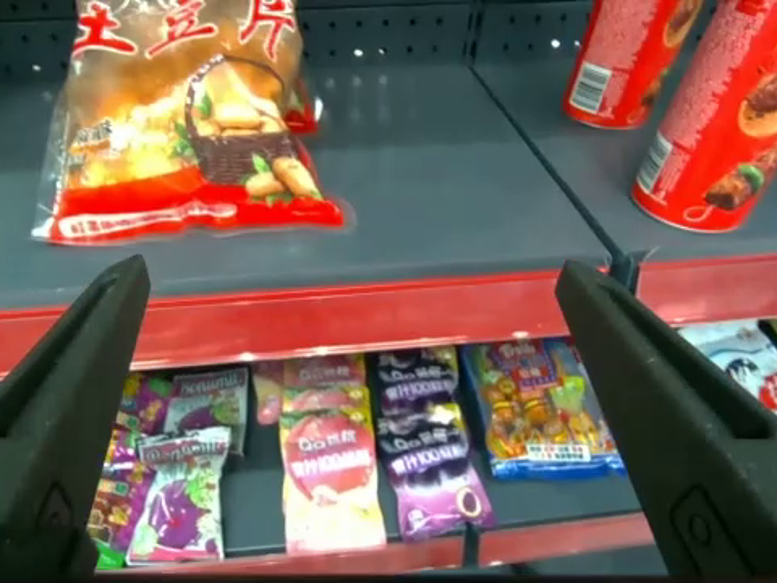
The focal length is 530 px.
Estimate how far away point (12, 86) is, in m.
0.472
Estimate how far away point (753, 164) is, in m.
0.287
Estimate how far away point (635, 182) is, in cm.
34.9
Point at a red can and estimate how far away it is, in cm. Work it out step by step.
Position in the image: (638, 29)
Endpoints: (583, 42), (665, 69)
Apparent size = sqrt((665 - 583)^2 + (69 - 42)^2) = 86 px
Actual size ≈ 6.0 cm
Depth = focal length * actual size / apparent size = 530 * 6.0 / 86 = 37.0 cm
